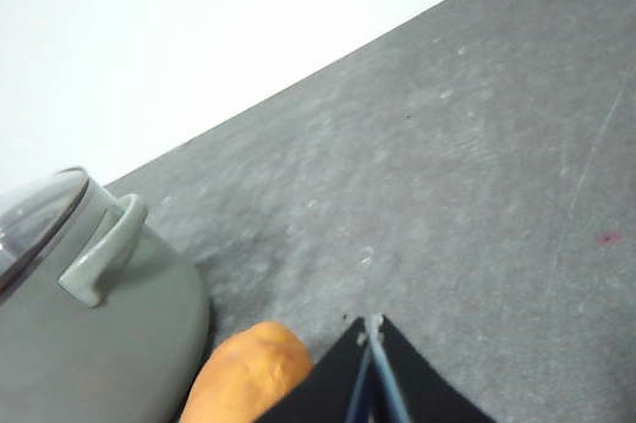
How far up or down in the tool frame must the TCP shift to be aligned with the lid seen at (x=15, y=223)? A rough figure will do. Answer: down: 8 cm
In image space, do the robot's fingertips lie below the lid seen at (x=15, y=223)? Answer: yes
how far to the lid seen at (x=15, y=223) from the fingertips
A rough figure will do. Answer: about 39 cm
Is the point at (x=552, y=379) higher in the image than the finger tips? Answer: no
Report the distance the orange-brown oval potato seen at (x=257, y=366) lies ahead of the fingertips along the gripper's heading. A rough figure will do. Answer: about 9 cm
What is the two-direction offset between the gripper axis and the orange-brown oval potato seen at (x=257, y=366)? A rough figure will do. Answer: left: 5 cm, then down: 8 cm
